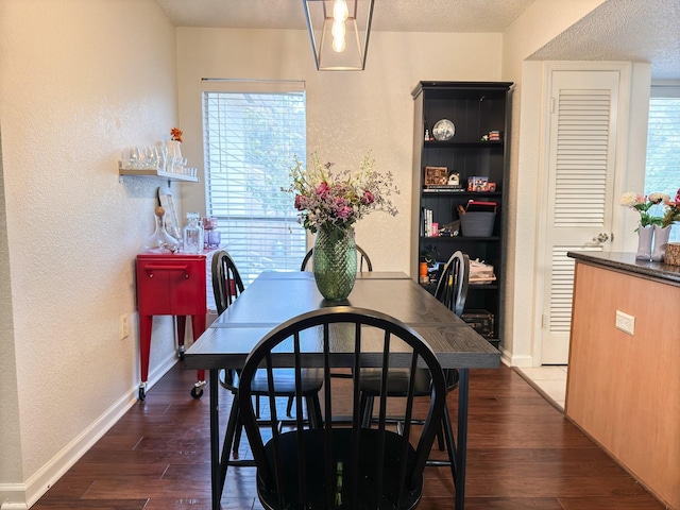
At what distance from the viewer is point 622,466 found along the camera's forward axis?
1.92m

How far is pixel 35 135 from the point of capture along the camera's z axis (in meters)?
1.71

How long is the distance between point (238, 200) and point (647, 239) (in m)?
2.77

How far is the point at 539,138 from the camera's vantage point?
3047 mm

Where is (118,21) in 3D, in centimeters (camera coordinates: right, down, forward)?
(-124, -130, 241)

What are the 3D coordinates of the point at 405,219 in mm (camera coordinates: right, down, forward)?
(534, -291, 3525)

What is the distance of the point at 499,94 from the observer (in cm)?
316

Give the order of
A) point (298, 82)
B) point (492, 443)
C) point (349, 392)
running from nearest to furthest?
point (492, 443)
point (349, 392)
point (298, 82)

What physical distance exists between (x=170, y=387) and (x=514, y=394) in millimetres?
2151

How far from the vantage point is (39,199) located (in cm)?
174

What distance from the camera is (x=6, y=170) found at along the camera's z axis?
1560 mm

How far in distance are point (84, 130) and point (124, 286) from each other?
871 mm

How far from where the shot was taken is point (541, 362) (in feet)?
10.4

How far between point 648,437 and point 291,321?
1.71 m

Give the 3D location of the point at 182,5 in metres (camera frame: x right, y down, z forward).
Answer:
(-1.09, -1.72, 2.98)

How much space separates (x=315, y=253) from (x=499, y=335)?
2161mm

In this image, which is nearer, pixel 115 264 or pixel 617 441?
pixel 617 441

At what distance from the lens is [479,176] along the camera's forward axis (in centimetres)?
342

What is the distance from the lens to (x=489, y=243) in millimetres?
3451

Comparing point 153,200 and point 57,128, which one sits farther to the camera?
point 153,200

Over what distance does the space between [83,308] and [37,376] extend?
0.40 meters

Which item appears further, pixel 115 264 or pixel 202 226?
pixel 202 226

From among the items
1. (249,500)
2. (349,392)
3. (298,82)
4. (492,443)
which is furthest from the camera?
(298,82)
